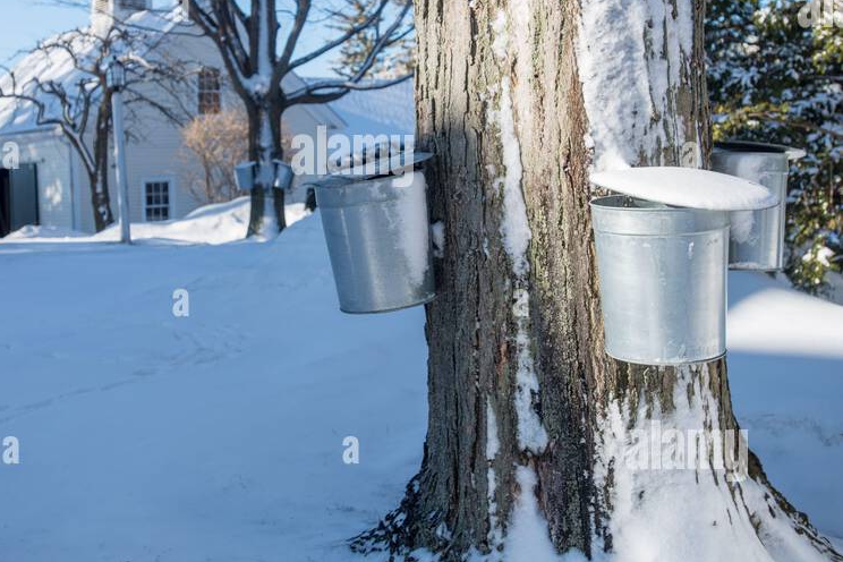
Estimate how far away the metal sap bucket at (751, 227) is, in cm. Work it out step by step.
Opposite edges: (755, 142), (755, 271)
Physical span ≈ 36.1 cm
Span in pixels = 271 - 142 = 129 px
Focal length ≈ 910 px
Distance = focal length · physical span / span in pixels = 910 · 36.1 / 129 = 254.7 cm
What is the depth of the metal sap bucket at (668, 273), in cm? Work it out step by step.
Opposite edges: (657, 205), (657, 366)
Physical span ≈ 34.6 cm
Span in pixels = 366 - 205 = 161 px
Distance = focal length · physical span / span in pixels = 910 · 34.6 / 161 = 195.6 cm
